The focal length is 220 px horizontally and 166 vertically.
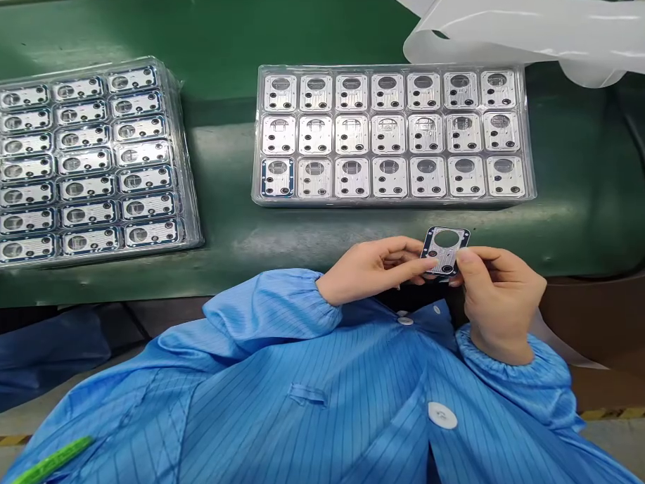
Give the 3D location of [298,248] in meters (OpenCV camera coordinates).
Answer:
(-0.030, 0.011, 0.281)

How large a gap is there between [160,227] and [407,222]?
0.976 feet

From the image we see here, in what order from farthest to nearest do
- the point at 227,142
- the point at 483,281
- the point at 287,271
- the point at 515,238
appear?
the point at 227,142, the point at 515,238, the point at 287,271, the point at 483,281

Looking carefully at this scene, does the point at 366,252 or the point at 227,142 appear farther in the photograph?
the point at 227,142

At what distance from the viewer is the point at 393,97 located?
0.28 metres

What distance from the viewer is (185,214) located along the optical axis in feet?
0.89

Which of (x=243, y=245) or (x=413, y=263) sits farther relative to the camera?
(x=243, y=245)

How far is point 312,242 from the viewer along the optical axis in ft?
0.92

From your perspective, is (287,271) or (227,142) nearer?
(287,271)

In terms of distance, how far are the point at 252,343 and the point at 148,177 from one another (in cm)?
27.9

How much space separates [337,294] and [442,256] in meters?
0.12

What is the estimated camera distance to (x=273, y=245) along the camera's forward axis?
282mm

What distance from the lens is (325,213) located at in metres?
0.28

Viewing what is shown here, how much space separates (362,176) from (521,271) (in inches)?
7.92

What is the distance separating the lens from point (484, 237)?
271 millimetres

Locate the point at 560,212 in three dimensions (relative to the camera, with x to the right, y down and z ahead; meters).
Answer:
(0.297, -0.048, 0.273)

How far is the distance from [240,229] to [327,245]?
11.3 cm

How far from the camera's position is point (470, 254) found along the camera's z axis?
207 millimetres

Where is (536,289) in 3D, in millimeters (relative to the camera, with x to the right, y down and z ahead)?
(182, 54, 186)

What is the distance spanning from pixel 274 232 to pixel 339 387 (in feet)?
0.70

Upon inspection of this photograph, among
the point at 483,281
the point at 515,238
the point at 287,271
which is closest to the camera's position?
the point at 483,281

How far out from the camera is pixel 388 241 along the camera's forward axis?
0.707 feet

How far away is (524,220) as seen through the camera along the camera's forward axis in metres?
0.27
